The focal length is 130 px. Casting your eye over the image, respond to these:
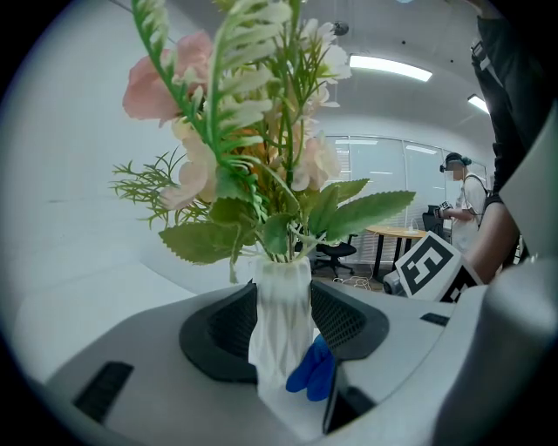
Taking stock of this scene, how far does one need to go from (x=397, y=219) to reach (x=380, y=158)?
110.3 cm

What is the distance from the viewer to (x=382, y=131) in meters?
1.71

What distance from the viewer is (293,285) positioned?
8.7 cm

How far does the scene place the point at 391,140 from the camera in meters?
1.70

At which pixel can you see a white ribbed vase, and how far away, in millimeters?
(281, 323), 86 millimeters

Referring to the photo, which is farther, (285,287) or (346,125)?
(346,125)

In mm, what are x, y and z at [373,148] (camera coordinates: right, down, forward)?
(1588, -1237, 1825)

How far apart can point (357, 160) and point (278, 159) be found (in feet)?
8.10

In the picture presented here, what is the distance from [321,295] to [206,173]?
0.10 metres

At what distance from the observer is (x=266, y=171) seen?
0.08 metres

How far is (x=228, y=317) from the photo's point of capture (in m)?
0.06

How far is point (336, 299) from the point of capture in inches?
2.53

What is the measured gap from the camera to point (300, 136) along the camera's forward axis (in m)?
0.07

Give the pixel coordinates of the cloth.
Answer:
(314, 370)

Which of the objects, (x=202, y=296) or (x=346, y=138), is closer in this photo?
(x=202, y=296)

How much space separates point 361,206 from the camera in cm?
6.8

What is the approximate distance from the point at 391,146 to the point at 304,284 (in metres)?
2.84

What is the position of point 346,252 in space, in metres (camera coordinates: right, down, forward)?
(0.894, 0.433, 1.665)
